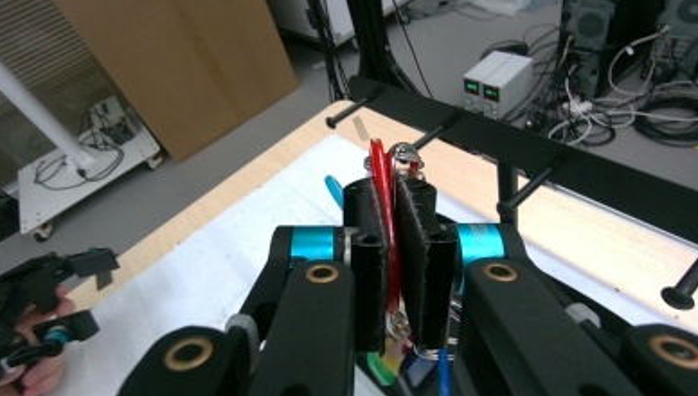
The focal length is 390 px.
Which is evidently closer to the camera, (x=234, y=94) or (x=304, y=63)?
(x=234, y=94)

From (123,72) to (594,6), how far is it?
5.560 feet

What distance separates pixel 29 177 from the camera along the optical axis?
194.7cm

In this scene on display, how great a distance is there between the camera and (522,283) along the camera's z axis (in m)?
0.066

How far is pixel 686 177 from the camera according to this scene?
3.627 ft

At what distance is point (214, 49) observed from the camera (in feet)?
5.516

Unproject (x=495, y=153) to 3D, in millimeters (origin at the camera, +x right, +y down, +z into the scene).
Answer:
(80, -24, 214)

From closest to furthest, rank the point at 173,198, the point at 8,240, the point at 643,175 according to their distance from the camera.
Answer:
the point at 643,175 → the point at 173,198 → the point at 8,240

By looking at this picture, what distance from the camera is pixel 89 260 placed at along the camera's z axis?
1.267 feet

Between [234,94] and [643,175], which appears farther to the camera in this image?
[234,94]

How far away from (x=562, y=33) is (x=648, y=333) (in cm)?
159.3

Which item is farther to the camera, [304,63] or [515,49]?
[304,63]

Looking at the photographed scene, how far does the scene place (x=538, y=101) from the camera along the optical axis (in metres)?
1.407

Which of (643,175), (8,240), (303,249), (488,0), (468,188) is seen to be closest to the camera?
(303,249)

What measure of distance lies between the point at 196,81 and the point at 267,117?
0.357 metres

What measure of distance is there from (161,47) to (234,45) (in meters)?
0.311

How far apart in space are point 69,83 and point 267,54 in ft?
3.541

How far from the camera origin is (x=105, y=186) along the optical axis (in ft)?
6.156

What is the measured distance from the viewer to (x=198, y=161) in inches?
71.35

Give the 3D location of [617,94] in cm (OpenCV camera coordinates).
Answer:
(95.0, -36.6, 138.0)

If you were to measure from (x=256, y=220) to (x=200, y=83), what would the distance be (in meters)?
1.446

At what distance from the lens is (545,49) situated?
1.684 m

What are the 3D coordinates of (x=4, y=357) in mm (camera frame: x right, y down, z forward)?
(-258, 119, 289)
